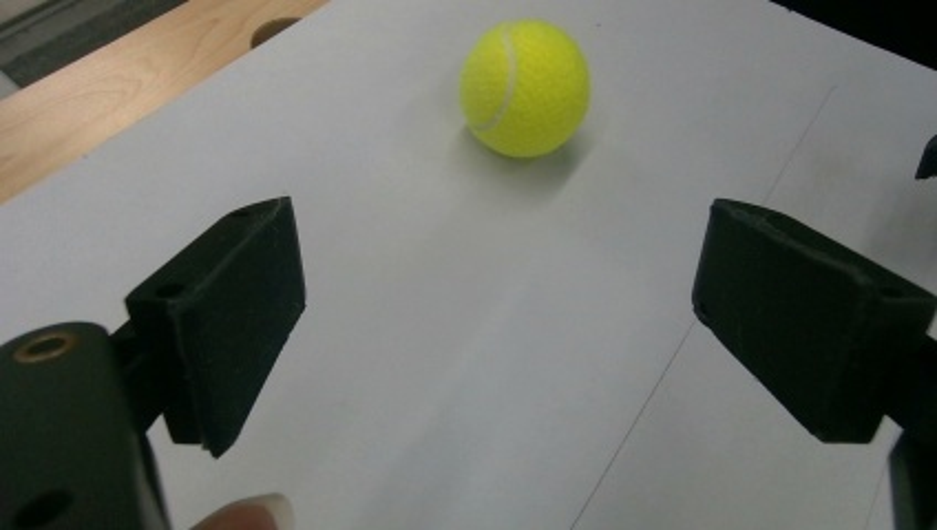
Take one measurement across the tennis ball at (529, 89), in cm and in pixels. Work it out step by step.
Actual size ≈ 6.2 cm
Endpoints: (460, 89), (588, 89)
Size in the image = 588 − 460 = 128 px
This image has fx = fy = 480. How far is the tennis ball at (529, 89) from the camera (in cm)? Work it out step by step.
Depth = focal length × actual size / size in the image = 480 × 6.2 / 128 = 23.2 cm
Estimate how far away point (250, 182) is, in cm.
25.1
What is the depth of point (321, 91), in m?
0.287
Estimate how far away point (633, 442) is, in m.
0.198
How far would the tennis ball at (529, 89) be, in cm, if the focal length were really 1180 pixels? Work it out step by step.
Depth = focal length × actual size / size in the image = 1180 × 6.2 / 128 = 57.2 cm
